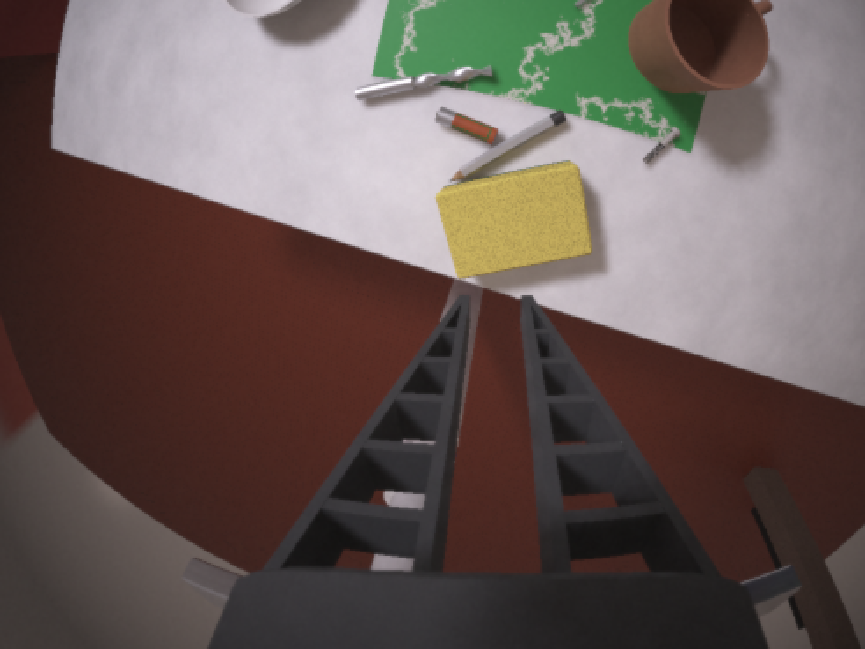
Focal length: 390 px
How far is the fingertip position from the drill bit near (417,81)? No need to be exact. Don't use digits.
two hundred eighteen millimetres
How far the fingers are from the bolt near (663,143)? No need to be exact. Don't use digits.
two hundred thirty-two millimetres
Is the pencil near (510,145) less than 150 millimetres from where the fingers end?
no
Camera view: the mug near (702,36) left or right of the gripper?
right
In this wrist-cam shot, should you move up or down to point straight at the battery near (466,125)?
up
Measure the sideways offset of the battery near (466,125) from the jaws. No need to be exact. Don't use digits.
twenty-four millimetres left
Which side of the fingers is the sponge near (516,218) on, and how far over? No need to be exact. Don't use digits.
fifteen millimetres right
